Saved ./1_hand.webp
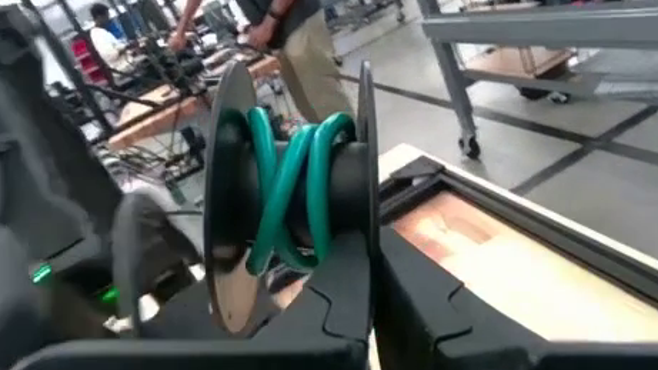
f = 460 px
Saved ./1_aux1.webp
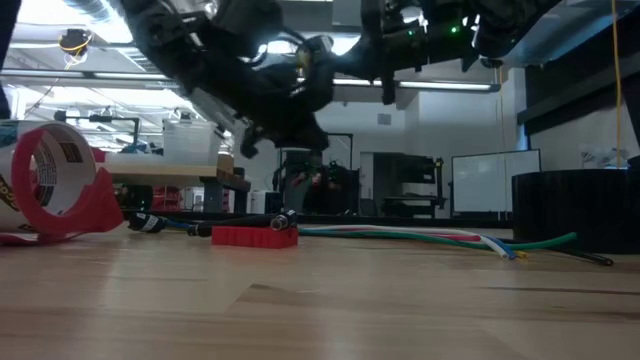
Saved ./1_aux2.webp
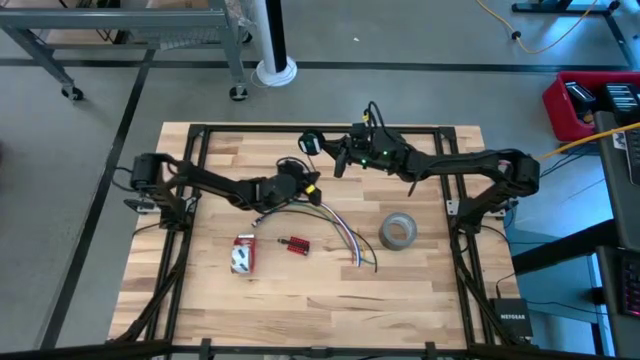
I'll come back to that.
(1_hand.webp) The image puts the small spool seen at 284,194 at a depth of 0.11 meters.
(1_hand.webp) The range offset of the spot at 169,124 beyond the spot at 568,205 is 0.26 meters.
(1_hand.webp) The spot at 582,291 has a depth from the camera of 0.40 meters.
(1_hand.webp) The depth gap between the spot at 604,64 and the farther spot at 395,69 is 2.64 meters.
